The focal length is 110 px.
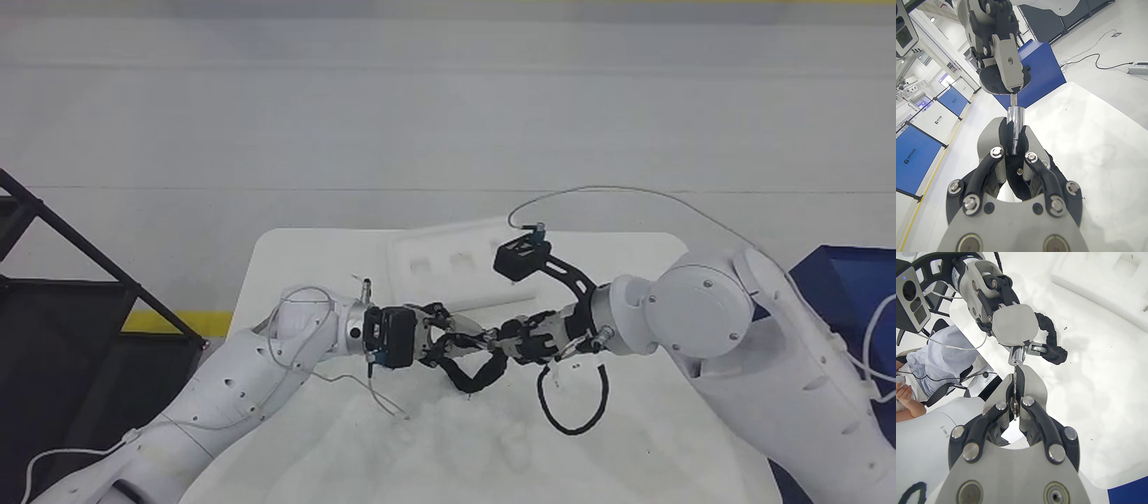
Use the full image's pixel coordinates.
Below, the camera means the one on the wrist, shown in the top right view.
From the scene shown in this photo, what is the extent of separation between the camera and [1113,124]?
1.087ft

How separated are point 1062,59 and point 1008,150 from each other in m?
2.843

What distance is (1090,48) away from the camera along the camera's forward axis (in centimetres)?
200.3

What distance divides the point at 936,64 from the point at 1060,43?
583.2cm

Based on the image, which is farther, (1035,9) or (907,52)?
(1035,9)

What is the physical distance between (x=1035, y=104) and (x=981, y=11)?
565mm

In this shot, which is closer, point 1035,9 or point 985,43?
point 985,43

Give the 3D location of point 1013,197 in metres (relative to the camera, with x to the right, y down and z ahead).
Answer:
(-0.027, 0.228, 0.354)

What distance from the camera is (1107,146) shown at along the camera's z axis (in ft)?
0.991

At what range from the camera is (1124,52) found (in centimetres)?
142.4

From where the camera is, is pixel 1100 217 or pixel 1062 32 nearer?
pixel 1100 217

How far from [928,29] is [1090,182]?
21.958 ft

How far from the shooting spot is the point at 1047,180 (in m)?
0.072

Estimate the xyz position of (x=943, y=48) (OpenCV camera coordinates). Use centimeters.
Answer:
(-342.2, -340.4, 463.0)

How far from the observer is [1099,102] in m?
0.410

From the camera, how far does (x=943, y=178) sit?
6.687 ft

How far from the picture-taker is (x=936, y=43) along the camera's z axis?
14.491 feet
